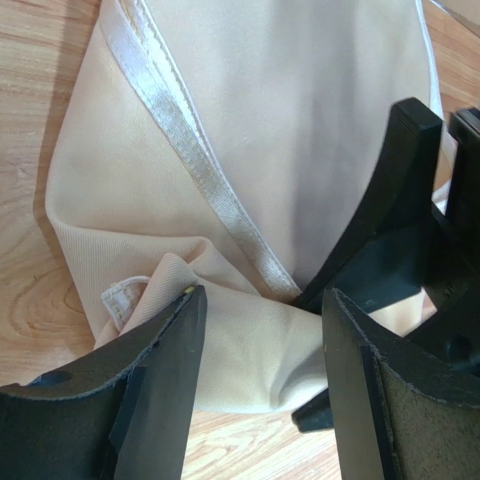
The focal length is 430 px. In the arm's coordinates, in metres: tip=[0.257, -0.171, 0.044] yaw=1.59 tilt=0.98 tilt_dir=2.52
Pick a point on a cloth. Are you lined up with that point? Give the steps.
Cloth: pixel (235, 94)
Spot straight below the gripper: (233, 290)
Offset right in the picture ≈ 0.015 m
Offset up in the picture ≈ 0.075 m
Picture right, in the arm's axes = (cos(yaw), sin(yaw)) = (cos(1.59), sin(1.59)) = (-0.019, 1.000)
Picture up, in the arm's axes = (-sin(yaw), cos(yaw)) = (-1.000, -0.019)
Move = offset right × picture right + offset up × picture up = 0.015 × (-0.019, 1.000) + 0.075 × (-1.000, -0.019) = (-0.075, 0.014) m
Goal = tip + move = (0.257, -0.171) + (-0.075, 0.014) = (0.182, -0.157) m
Length of the move = √((-0.075)² + 0.014²) = 0.076 m
Lined up (within 0.02 m)? 0.076 ≥ 0.02, so no
